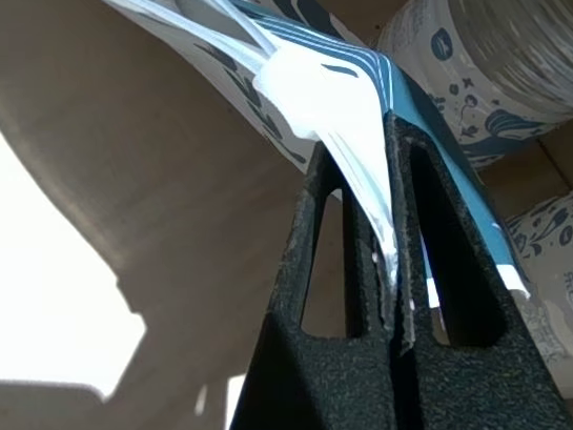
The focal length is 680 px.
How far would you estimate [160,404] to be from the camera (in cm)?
21.9

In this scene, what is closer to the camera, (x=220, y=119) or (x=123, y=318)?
(x=123, y=318)

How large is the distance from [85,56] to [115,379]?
11.1 cm

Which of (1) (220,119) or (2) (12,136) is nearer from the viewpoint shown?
(2) (12,136)

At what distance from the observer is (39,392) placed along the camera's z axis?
8.14 inches

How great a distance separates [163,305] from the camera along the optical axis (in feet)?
0.75

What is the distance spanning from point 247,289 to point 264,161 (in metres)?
0.05

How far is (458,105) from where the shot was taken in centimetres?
21.7

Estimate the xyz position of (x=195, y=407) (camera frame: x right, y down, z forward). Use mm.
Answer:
(-29, 61, 223)

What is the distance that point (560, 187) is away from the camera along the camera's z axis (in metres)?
0.32

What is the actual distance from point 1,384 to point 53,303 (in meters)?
0.03

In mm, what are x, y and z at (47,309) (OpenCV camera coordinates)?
(-73, 28, 214)

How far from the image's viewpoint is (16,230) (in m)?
0.22

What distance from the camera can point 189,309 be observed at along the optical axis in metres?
0.23

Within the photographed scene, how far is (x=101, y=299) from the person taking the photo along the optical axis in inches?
8.68

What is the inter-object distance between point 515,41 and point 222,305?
12.8 centimetres

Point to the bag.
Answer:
[290,83]
